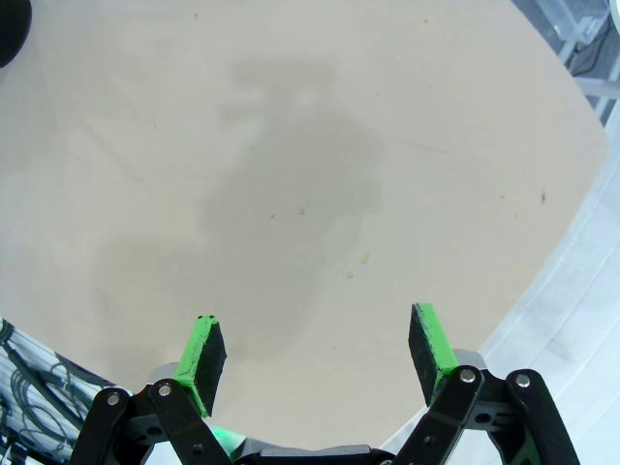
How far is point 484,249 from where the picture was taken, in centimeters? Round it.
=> 36 cm
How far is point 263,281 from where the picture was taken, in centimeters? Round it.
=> 33 cm
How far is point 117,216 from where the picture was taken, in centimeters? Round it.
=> 28 cm
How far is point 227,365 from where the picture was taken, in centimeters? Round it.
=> 36 cm
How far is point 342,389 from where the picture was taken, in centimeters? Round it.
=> 40 cm
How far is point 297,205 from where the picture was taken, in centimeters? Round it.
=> 31 cm
